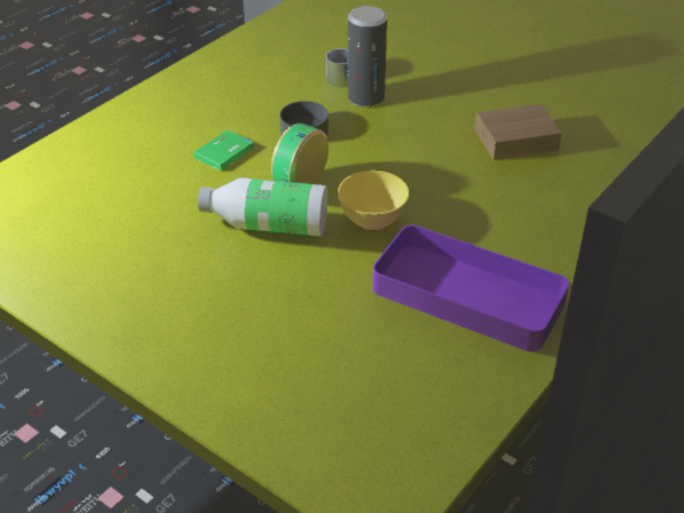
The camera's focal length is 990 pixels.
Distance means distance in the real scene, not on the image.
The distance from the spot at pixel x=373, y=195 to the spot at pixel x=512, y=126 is 228 millimeters.
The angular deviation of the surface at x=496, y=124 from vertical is 90 degrees.
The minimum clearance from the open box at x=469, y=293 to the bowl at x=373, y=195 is 23 millimeters.
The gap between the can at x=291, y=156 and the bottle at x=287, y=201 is 10 millimeters.
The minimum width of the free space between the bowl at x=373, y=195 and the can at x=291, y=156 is 51 millimeters.
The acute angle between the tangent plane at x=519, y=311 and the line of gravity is 90 degrees.
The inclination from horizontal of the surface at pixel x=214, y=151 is 0 degrees.
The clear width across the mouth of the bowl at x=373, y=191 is 82 millimeters.
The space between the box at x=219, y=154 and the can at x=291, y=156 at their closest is 82 millimeters.
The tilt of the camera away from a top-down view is 49 degrees.
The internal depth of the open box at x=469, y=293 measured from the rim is 30 millimeters.
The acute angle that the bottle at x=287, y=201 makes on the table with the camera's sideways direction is 9 degrees.
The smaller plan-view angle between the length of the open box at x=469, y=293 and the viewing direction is 61 degrees.
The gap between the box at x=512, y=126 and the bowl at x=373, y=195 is 160 millimeters.
